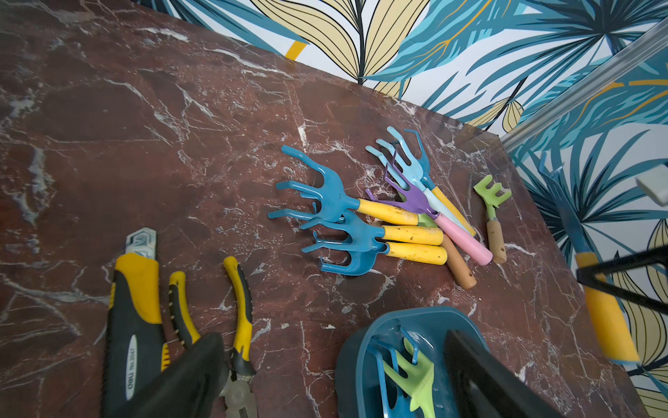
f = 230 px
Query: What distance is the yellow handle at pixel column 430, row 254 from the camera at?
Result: Close to 0.333 m.
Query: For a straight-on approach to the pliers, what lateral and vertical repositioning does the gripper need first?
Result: I'd say 0.078 m left and 0.112 m down.
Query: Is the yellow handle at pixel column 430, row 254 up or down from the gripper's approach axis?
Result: Go down.
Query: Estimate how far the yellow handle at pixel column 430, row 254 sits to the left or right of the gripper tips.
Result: It's 0.138 m right.
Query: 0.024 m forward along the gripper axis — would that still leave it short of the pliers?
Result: Yep.
